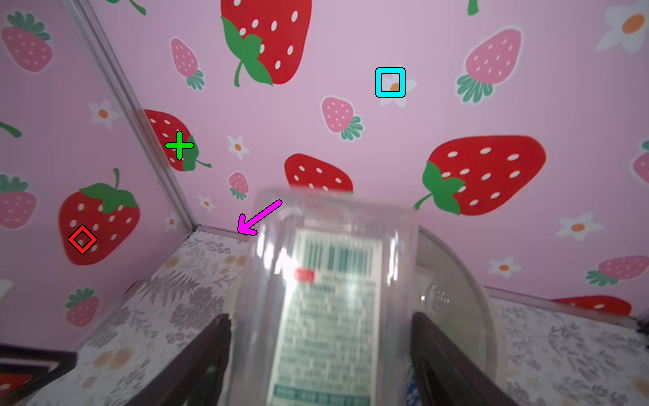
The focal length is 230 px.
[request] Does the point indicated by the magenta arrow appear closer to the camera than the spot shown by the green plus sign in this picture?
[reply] no
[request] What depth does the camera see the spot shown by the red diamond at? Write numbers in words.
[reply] five hundred thirty-seven millimetres
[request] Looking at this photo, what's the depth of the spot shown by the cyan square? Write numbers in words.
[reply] three hundred ninety-one millimetres
